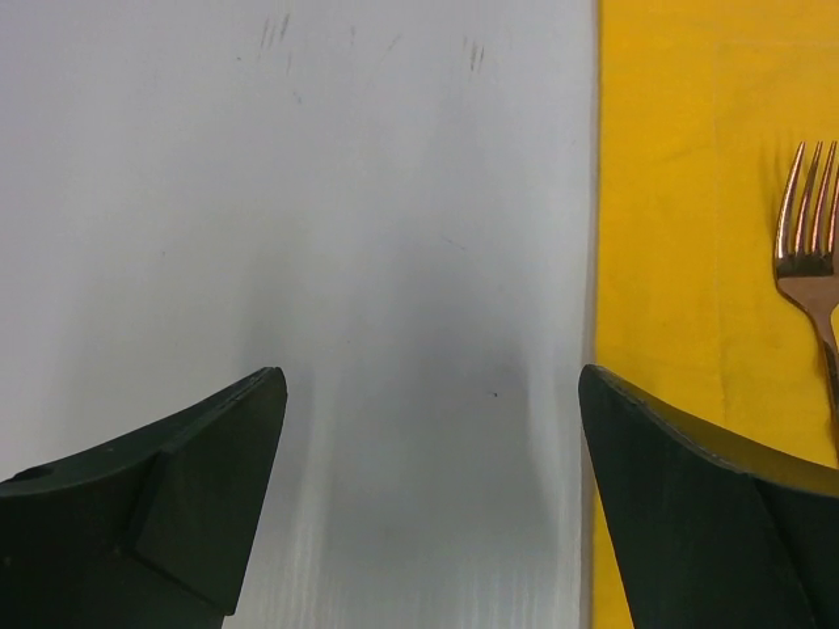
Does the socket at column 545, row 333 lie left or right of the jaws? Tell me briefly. This image doesn't seem to have a socket in it.
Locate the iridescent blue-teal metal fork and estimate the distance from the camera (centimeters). I can't answer that: there isn't an iridescent blue-teal metal fork in the photo.
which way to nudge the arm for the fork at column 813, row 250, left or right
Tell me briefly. From what I can see, right.
